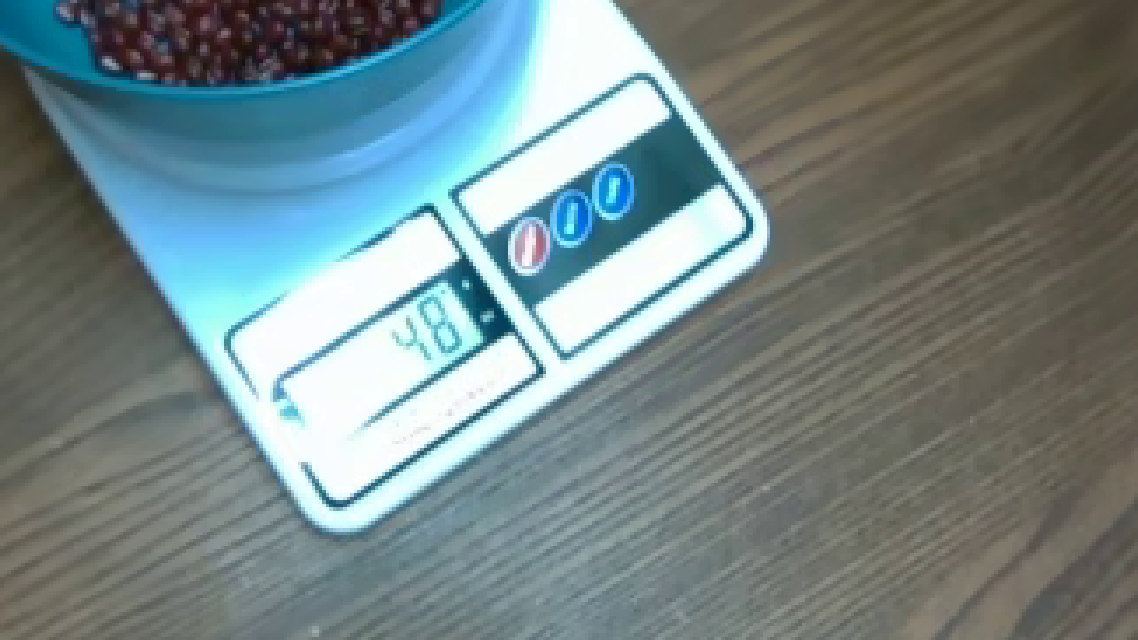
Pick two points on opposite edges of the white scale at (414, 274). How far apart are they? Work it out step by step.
True size ~ 15.3 cm
Edge pixels: (178, 317), (629, 22)
Apparent size = sqrt((629 - 178)**2 + (317 - 22)**2) = 539 px
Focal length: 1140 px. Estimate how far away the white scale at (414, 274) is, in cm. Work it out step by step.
Distance from the camera = focal length * true size / apparent size = 1140 * 15.3 / 539 = 32.4 cm
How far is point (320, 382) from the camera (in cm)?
30.4
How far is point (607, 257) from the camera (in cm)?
31.5
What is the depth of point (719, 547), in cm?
31.2
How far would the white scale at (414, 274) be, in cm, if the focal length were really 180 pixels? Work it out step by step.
Distance from the camera = focal length * true size / apparent size = 180 * 15.3 / 539 = 5.1 cm
